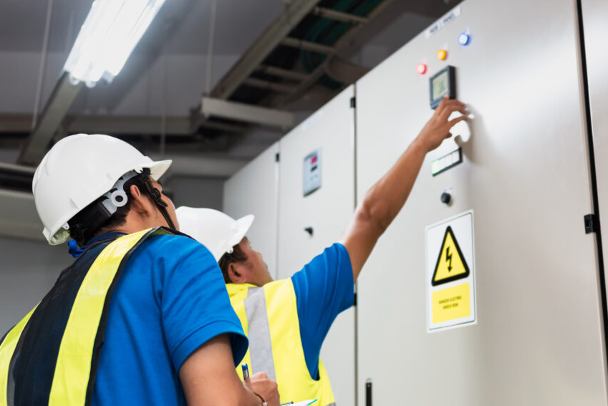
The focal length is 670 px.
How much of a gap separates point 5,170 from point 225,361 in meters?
3.09

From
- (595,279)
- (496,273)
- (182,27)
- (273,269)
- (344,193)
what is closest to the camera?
(595,279)

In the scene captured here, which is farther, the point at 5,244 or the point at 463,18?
the point at 5,244

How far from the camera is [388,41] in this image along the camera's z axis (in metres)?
4.06

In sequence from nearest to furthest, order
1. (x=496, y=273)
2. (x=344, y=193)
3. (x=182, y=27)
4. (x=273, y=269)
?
1. (x=496, y=273)
2. (x=344, y=193)
3. (x=273, y=269)
4. (x=182, y=27)

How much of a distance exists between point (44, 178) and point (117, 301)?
1.30 feet

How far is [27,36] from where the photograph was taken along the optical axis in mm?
4046

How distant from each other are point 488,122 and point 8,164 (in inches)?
109

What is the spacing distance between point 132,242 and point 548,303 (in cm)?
107

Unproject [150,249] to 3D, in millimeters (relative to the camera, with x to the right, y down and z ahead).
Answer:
(-248, 75, 1090)

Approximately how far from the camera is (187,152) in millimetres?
4719

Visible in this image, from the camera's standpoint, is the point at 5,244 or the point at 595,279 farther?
the point at 5,244

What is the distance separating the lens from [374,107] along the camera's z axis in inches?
101

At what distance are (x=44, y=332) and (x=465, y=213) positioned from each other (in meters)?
1.28

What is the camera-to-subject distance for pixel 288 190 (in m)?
3.19

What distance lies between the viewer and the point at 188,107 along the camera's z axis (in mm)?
4714

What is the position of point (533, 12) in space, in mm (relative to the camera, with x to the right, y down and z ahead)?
(626, -520, 1833)

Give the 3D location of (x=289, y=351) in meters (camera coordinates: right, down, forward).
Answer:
(-0.03, 0.36, 1.61)

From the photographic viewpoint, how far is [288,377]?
1592 mm

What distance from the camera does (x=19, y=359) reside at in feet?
3.72

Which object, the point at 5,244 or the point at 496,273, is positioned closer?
the point at 496,273

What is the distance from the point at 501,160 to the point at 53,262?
331cm

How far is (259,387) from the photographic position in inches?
45.5
